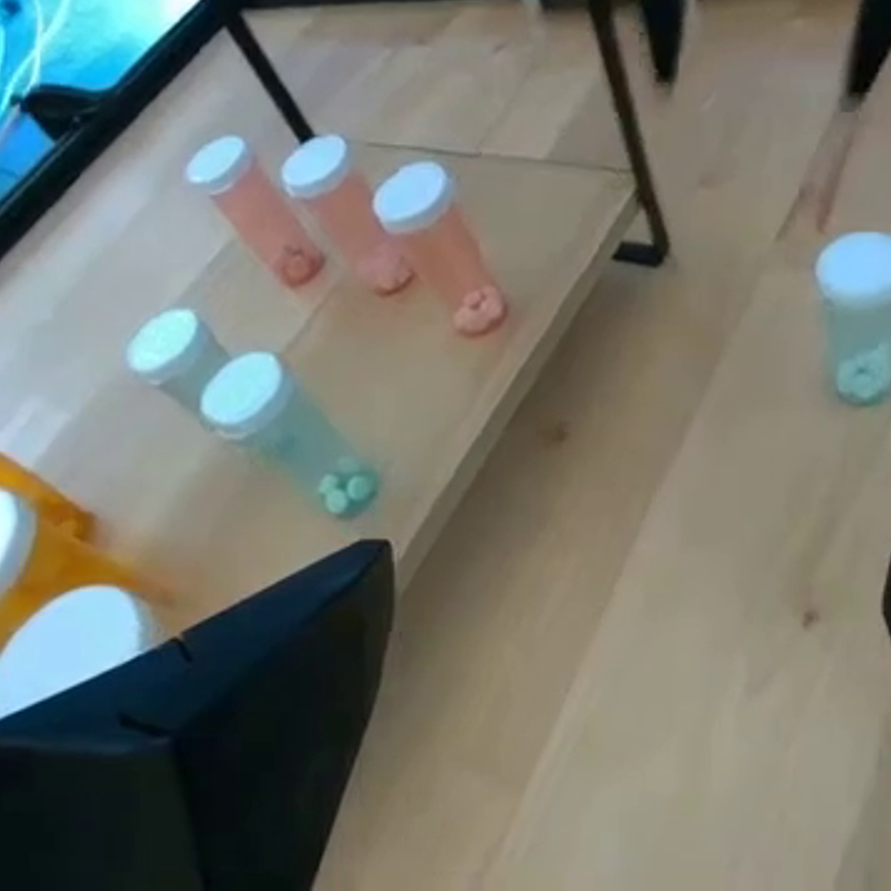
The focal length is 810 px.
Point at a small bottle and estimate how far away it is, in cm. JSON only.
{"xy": [418, 213], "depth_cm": 25.6}
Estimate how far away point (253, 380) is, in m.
0.235
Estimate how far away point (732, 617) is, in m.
0.264
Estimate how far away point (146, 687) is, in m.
0.067
